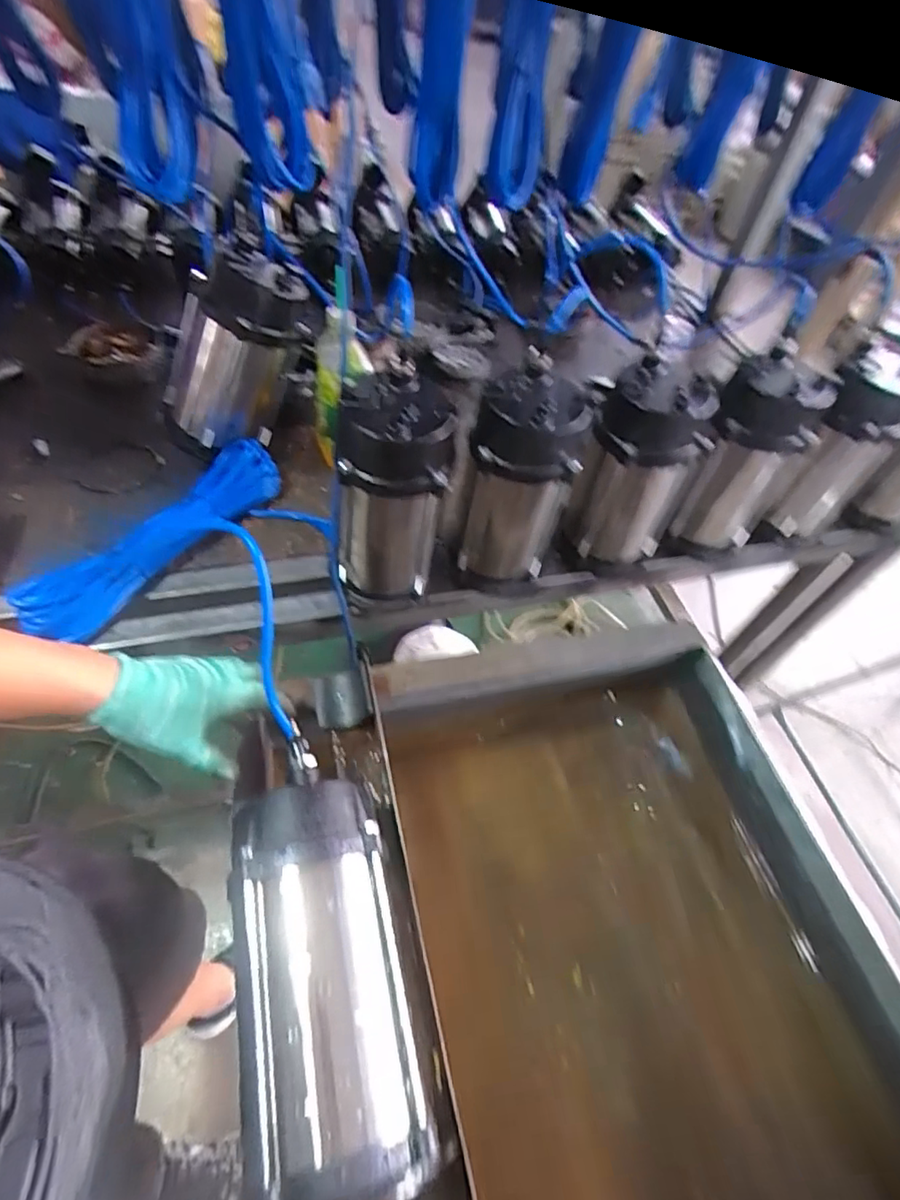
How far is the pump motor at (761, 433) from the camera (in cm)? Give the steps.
Edges: (803, 366), (674, 551)
Physical size: about 29.4 cm
Size in the image = sqrt((803 - 674)^2 + (551 - 366)^2) = 226 px
Focal length: about 570 px
Depth = focal length * physical size / size in the image = 570 * 29.4 / 226 = 74.2 cm
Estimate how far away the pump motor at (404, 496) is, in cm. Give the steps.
Edges: (400, 362), (388, 601)
Physical size: about 26.8 cm
Size in the image = sqrt((400 - 388)^2 + (601 - 362)^2) = 239 px
Depth = focal length * physical size / size in the image = 570 * 26.8 / 239 = 63.9 cm
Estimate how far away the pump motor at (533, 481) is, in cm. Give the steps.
Edges: (546, 357), (483, 582)
Physical size: about 27.0 cm
Size in the image = sqrt((546 - 483)^2 + (582 - 357)^2) = 234 px
Depth = focal length * physical size / size in the image = 570 * 27.0 / 234 = 65.8 cm
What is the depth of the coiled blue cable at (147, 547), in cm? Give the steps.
Edges: (22, 630), (276, 465)
Physical size: about 38.4 cm
Size in the image = sqrt((276 - 22)^2 + (630 - 465)^2) = 303 px
Depth = focal length * physical size / size in the image = 570 * 38.4 / 303 = 72.2 cm
